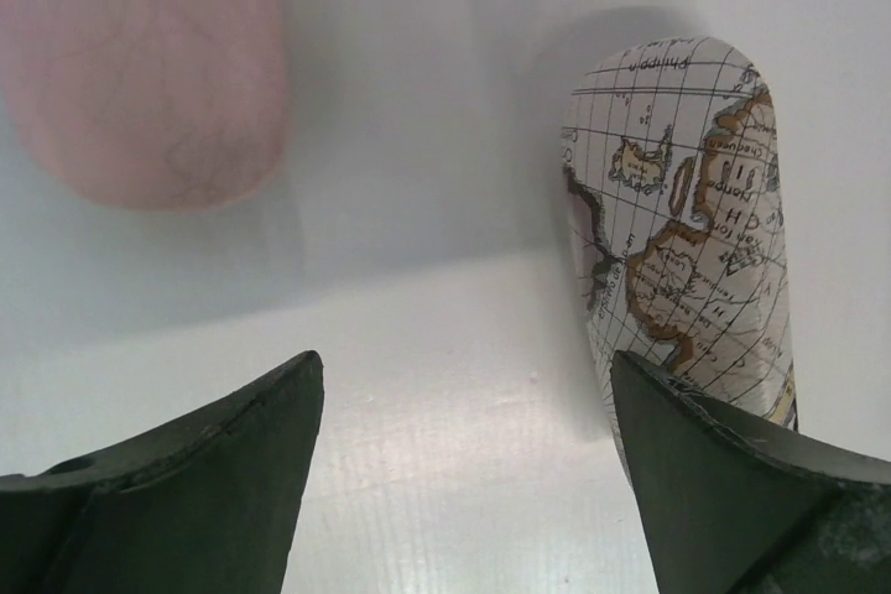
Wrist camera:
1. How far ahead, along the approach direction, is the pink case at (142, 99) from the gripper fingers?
5.7 centimetres
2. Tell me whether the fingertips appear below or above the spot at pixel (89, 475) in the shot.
above
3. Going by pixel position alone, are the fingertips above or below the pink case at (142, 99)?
below
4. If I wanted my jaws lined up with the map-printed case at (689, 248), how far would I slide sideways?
right 5.1 centimetres
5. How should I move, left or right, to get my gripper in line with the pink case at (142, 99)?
left
